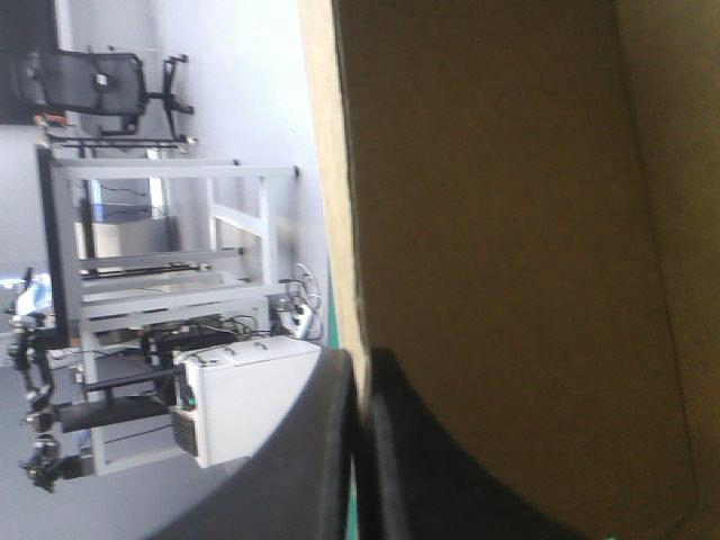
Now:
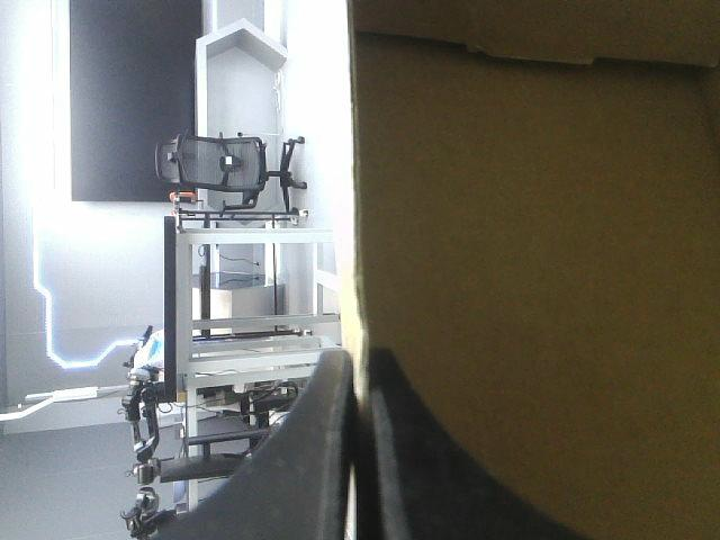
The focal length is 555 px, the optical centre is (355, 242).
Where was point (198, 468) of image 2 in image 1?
[103, 415]
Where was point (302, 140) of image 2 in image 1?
[184, 58]
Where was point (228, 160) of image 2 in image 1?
[101, 79]
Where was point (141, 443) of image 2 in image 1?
[34, 392]
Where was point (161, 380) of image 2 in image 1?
[50, 326]
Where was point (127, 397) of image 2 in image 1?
[13, 346]
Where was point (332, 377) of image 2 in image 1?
on the gripper
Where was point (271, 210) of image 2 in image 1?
[155, 137]
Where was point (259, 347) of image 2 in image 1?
[154, 285]
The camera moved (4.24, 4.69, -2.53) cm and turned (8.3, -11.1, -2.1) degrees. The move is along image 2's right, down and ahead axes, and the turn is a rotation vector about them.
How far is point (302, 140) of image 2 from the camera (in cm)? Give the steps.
Match in image 1: (184, 58)
Lens distortion: small
Corrected for the turn = (184, 58) rotated by (-8.3, 11.1, 2.1) degrees = (305, 145)
Parallax in y = 145 - 140 = 5 px, too small to triangulate
Depth ≈ 403.4 cm
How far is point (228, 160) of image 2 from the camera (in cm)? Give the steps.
Match in image 1: (101, 79)
Lens distortion: small
Corrected for the turn = (101, 79) rotated by (-8.3, 11.1, 2.1) degrees = (232, 165)
Parallax in y = 165 - 160 = 5 px, too small to triangulate
Depth ≈ 368.1 cm
